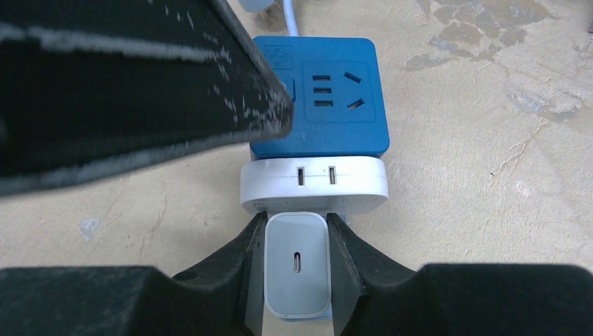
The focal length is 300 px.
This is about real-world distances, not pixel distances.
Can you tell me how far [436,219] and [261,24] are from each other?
206mm

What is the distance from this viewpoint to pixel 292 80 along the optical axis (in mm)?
130

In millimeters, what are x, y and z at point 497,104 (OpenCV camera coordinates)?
(137, -47, 211)

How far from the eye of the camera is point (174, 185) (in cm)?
22.3

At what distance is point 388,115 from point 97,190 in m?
0.23

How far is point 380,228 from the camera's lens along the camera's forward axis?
197 mm

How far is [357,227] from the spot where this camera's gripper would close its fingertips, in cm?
6.4

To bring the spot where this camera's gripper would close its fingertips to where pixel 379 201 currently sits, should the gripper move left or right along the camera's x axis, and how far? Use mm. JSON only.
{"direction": "right", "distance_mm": 35}

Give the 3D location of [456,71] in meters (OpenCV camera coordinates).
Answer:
(0.114, -0.075, 0.222)

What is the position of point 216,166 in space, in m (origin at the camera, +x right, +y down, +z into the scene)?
(-0.063, -0.004, 0.223)

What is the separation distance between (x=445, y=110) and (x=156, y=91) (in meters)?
0.20

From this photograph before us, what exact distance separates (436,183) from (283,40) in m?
0.14

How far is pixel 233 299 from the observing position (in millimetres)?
71

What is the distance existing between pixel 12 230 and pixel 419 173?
0.30 meters

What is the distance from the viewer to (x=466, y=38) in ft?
0.75

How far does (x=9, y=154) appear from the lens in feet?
0.16

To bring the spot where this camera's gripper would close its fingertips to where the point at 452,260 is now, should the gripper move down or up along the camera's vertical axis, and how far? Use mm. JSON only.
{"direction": "down", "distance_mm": 28}

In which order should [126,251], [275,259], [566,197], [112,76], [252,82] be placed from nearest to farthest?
[112,76] < [252,82] < [275,259] < [566,197] < [126,251]

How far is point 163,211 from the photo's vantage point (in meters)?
0.22

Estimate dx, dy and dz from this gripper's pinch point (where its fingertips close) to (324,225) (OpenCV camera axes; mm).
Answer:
(11, -4, -21)

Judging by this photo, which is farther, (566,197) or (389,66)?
(389,66)

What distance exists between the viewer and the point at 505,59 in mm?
220

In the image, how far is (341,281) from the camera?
3.92 inches

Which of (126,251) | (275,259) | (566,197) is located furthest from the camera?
(126,251)

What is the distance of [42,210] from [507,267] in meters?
0.30

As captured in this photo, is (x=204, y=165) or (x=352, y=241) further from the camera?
(x=204, y=165)

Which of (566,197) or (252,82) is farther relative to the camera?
(566,197)
